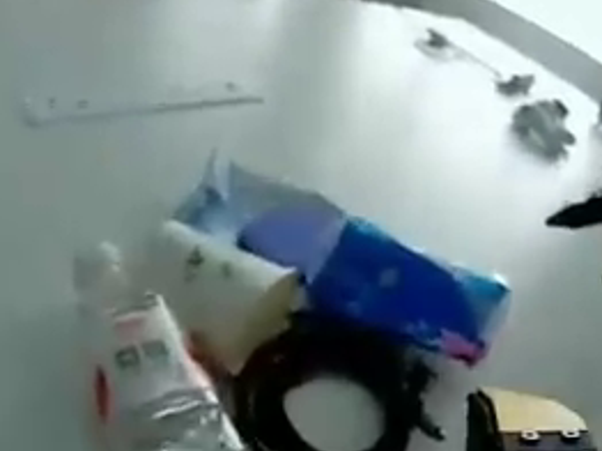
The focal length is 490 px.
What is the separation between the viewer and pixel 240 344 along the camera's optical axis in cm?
25.6

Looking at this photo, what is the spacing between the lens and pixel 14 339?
0.239m

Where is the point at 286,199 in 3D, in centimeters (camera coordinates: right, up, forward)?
(-1.2, 2.2, 41.3)

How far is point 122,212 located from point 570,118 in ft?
4.021

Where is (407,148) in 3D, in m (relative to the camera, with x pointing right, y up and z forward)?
(0.141, 0.096, 0.617)

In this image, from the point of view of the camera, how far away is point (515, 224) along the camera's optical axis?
0.554 metres

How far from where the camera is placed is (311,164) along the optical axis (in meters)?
0.500

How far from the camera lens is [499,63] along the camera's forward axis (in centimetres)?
139.5

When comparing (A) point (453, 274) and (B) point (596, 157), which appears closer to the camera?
(A) point (453, 274)

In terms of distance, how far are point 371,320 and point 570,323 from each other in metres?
0.264

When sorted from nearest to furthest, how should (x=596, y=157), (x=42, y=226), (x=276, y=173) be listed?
(x=42, y=226) → (x=276, y=173) → (x=596, y=157)

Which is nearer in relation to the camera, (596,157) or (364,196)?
(364,196)

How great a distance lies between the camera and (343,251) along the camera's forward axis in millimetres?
340

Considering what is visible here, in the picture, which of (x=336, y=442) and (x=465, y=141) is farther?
(x=465, y=141)

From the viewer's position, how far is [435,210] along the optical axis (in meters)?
0.511

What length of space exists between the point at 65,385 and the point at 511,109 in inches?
39.78

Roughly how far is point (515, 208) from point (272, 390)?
0.452m

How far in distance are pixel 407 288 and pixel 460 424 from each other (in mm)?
102

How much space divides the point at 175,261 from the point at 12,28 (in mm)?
549

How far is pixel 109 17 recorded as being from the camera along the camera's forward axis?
27.34 inches

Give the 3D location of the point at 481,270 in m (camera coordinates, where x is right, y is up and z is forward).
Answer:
(0.178, -0.044, 0.452)

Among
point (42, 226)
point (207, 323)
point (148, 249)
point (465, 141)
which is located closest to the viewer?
point (207, 323)

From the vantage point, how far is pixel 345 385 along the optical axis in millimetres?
299
